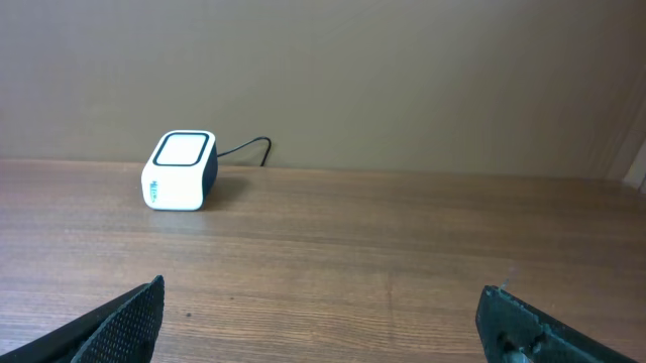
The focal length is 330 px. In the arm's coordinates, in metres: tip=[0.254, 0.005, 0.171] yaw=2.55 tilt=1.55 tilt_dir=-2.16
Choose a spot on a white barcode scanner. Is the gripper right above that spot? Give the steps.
White barcode scanner: pixel (180, 169)
Going straight down, the gripper lands: below the image
Offset right in the image ≈ -0.203 m
Offset up in the image ≈ 0.361 m
Image right, in the arm's axes = (cos(yaw), sin(yaw)) = (cos(2.55), sin(2.55)) = (-0.830, 0.558)
Image up, in the arm's axes = (-sin(yaw), cos(yaw)) = (-0.558, -0.830)
Move = offset right × image right + offset up × image up = -0.203 × (-0.830, 0.558) + 0.361 × (-0.558, -0.830) = (-0.033, -0.413) m
Target = tip + move = (0.254, 0.005) + (-0.033, -0.413) = (0.221, -0.408) m
Distance to move = √((-0.033)² + (-0.413)²) = 0.414 m
Lined up (within 0.02 m)? 0.414 ≥ 0.02, so no
